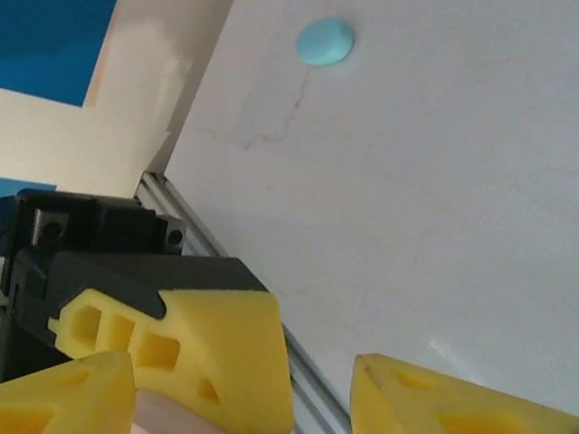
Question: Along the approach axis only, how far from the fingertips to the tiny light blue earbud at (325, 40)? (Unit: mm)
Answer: 432 mm

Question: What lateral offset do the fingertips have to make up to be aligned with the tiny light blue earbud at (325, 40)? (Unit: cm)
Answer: Right by 8.1 cm

